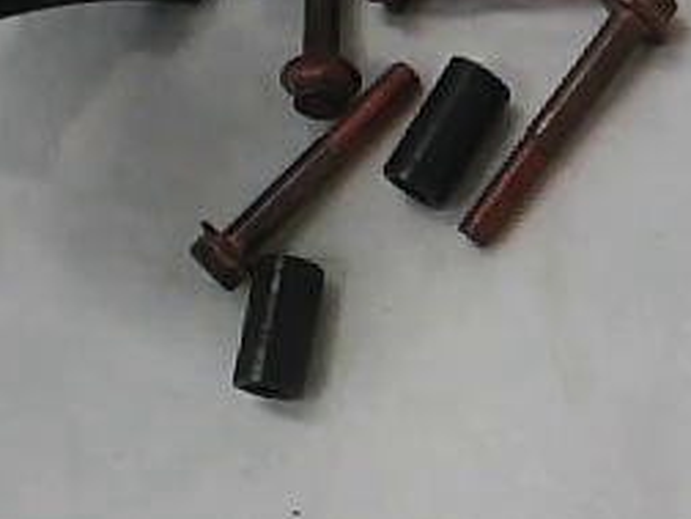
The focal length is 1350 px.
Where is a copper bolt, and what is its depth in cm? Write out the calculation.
Location: (228, 251)
Edge pixels: (206, 270), (399, 64)
Span in the image = √((399 − 206)² + (270 − 64)²) = 282 px
True span ≈ 7.3 cm
Depth = focal length × true span ÷ span in the image = 1350 × 7.3 ÷ 282 = 34.9 cm
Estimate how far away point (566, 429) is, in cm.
32.2
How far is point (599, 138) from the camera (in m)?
0.336
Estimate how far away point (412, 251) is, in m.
0.346
